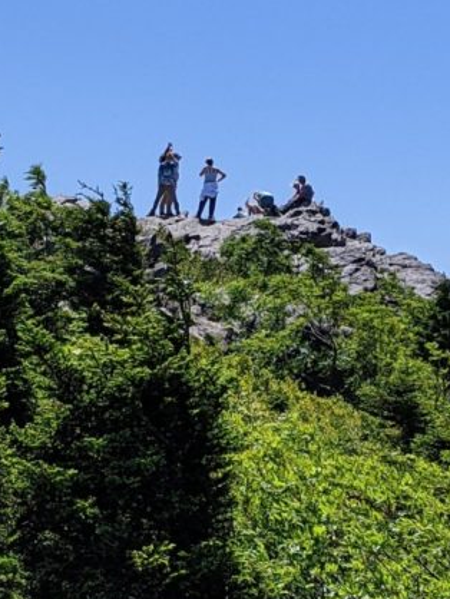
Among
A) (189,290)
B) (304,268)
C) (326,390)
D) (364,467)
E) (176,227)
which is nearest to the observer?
(189,290)

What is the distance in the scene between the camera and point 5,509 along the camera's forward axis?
8767 mm

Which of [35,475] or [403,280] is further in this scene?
[403,280]

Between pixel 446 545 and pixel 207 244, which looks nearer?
pixel 446 545

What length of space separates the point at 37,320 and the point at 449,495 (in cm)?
783

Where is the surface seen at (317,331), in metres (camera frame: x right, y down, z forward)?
(2.84, 1.02, 29.06)

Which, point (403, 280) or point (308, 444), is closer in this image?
point (308, 444)

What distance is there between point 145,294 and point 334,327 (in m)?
19.9

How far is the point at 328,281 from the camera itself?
33.9m

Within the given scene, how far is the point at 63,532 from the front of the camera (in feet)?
29.2

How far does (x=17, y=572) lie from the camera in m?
8.32

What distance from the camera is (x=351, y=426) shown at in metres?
22.5

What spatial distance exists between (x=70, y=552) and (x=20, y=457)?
1.02 meters

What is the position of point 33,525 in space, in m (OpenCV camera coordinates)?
(-1.83, 2.16, 8.88)

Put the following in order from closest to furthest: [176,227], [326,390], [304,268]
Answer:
[326,390], [304,268], [176,227]

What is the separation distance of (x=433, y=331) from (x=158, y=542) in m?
23.2

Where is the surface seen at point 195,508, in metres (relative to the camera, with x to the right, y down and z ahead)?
(-0.29, 2.05, 9.15)

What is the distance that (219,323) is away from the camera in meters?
30.8

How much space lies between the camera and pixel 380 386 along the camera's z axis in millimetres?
25474

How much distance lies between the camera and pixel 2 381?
9211mm

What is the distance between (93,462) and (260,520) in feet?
13.3

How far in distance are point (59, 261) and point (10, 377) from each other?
595 centimetres

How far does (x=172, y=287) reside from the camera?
10.3 m
